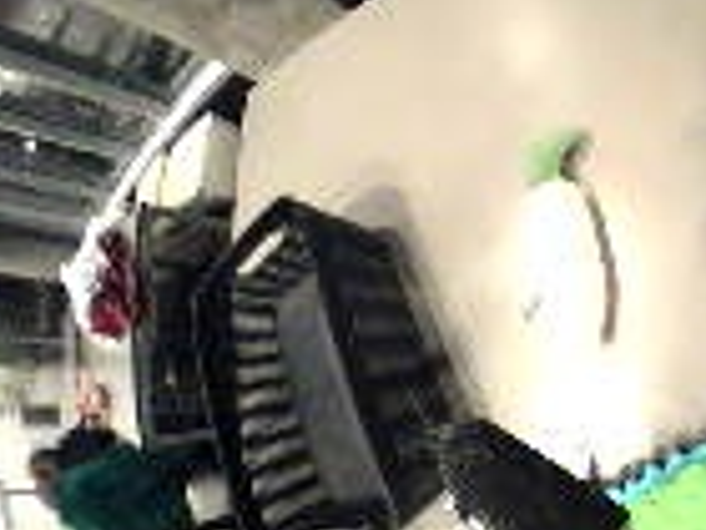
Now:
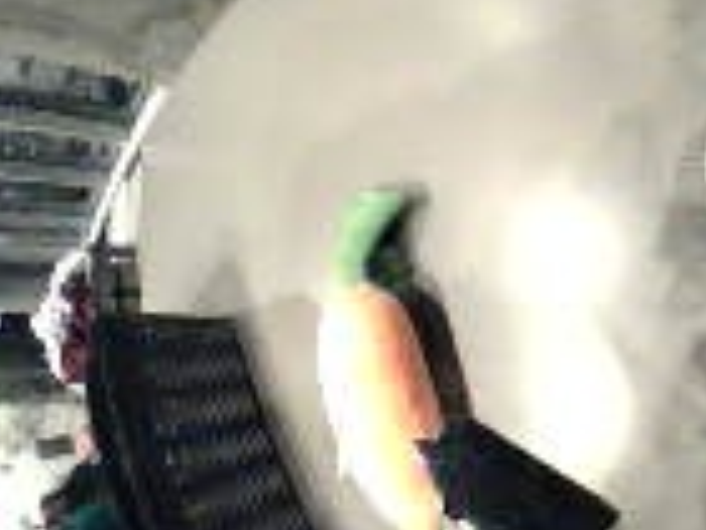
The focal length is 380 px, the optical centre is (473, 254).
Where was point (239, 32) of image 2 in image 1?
[392, 18]
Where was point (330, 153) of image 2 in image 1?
[504, 111]
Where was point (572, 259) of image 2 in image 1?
[678, 175]
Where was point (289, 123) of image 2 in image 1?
[462, 89]
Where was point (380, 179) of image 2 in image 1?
[550, 128]
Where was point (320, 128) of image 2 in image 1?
[494, 95]
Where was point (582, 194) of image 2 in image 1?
[683, 142]
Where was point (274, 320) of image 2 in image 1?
[437, 227]
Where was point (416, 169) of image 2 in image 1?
[578, 124]
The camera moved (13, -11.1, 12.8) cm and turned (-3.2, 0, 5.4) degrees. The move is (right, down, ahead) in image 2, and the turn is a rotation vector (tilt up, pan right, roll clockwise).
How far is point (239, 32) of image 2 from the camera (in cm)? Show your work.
In image 1: (392, 18)
Lens distortion: too large to triangulate
Depth by eye ~ 38.9 cm
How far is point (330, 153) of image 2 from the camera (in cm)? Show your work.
In image 1: (504, 111)
Lens distortion: too large to triangulate
Depth by eye ~ 28.1 cm
